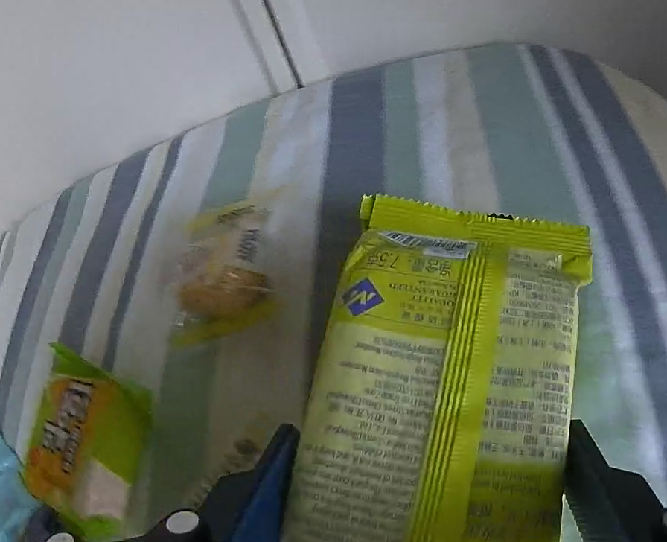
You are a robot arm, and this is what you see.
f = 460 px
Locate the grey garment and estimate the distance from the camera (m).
not in this picture

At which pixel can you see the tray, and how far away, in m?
no tray in this image

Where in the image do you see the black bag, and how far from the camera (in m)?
no black bag in view

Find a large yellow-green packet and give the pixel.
[448, 401]

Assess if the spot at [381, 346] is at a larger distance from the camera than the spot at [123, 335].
no

